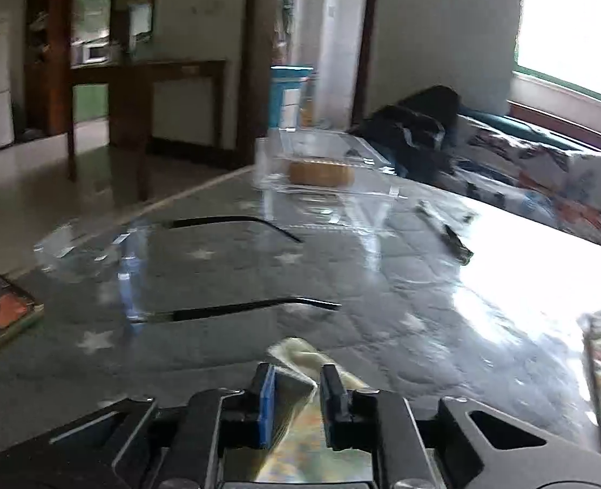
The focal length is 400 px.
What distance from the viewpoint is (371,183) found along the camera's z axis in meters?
0.40

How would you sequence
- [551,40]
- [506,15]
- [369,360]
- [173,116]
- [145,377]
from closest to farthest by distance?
[145,377], [369,360], [506,15], [551,40], [173,116]

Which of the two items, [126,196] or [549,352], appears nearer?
[549,352]

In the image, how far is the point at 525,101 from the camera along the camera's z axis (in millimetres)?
2258

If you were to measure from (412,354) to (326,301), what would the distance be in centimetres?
8.0

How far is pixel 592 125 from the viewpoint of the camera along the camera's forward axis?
2.06m

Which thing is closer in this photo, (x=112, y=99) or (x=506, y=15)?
(x=506, y=15)

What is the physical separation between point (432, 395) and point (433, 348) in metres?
0.05

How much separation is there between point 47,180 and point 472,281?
3.24 meters

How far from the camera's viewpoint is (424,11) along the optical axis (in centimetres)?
186.0

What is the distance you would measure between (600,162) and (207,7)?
2694 mm

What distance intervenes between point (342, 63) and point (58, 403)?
470.3 cm

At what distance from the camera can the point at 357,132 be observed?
1529mm

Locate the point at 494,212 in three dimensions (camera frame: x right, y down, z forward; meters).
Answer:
(0.291, -0.052, 0.551)

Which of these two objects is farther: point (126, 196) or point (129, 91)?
point (129, 91)

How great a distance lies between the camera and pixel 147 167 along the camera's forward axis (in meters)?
2.53

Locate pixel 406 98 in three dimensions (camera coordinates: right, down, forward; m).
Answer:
(0.537, -0.755, 1.902)

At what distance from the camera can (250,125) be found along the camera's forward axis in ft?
9.08

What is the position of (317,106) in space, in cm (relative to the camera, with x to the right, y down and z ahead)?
(19.8, -163.5, 454.4)

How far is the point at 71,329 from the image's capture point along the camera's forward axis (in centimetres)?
24.1

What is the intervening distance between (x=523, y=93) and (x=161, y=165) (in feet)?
8.90

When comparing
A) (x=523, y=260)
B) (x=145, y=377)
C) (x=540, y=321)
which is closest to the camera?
(x=145, y=377)

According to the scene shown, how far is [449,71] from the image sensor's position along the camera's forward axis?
1929mm
